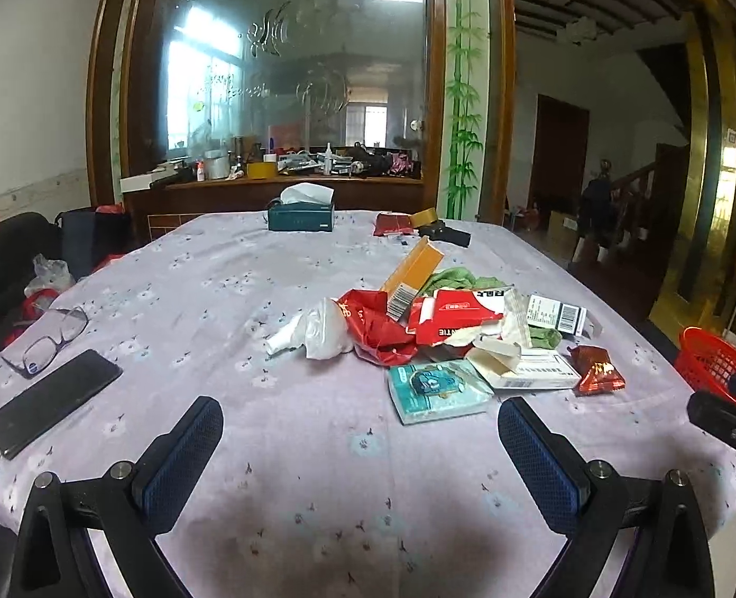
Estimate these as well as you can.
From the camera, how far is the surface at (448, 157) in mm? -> 1131 mm or so.
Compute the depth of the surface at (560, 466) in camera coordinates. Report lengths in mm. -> The camera is 65 mm from the surface at (560, 466).
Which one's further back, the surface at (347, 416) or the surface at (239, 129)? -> I think the surface at (239, 129).
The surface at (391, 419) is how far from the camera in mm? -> About 238 mm from the camera.
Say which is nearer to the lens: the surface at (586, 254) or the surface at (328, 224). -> The surface at (328, 224) is closer to the camera.
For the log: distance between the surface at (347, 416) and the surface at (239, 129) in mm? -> Best guess: 1261 mm.
